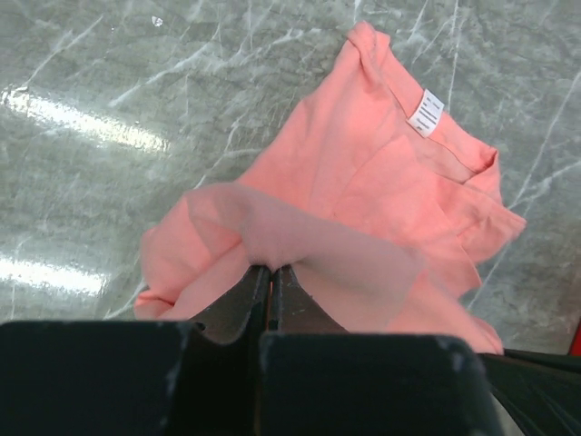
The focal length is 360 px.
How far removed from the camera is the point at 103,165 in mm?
242

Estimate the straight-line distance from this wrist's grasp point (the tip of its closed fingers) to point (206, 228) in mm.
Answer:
67

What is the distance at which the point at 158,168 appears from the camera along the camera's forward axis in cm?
25.4

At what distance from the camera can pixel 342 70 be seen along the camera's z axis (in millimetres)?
263

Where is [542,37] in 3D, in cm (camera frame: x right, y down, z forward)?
(25.8, -18.6, 35.9)

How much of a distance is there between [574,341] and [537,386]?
0.313 metres

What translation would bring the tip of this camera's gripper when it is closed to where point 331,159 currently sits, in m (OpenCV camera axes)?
(0.039, -0.065, 0.128)

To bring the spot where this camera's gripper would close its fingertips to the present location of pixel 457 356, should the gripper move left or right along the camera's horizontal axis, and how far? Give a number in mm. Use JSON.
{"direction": "right", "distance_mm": 21}

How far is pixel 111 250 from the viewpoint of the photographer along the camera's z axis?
0.820 ft

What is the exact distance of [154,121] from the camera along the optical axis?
250 millimetres

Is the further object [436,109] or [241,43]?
[436,109]

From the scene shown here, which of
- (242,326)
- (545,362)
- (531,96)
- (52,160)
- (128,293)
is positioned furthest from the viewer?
(531,96)

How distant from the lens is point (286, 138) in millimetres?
266

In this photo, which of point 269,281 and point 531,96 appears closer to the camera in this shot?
point 269,281

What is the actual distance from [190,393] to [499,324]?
0.430 metres

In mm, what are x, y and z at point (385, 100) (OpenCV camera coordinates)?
(79, -98, 289)

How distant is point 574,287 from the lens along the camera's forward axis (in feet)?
1.371

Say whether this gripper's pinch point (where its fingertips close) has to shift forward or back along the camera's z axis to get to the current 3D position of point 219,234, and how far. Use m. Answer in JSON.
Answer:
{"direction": "forward", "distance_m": 0.049}

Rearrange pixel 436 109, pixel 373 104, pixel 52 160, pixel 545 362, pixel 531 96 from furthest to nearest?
1. pixel 531 96
2. pixel 436 109
3. pixel 373 104
4. pixel 52 160
5. pixel 545 362

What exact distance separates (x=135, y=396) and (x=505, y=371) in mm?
240

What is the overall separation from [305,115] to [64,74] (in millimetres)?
164

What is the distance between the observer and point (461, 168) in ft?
1.106

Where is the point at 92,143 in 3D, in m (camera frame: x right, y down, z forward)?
(-0.133, -0.052, 0.239)

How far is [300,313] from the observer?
0.280 ft

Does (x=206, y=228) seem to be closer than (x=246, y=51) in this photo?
Yes

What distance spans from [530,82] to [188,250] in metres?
0.377

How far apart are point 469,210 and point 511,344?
189 mm
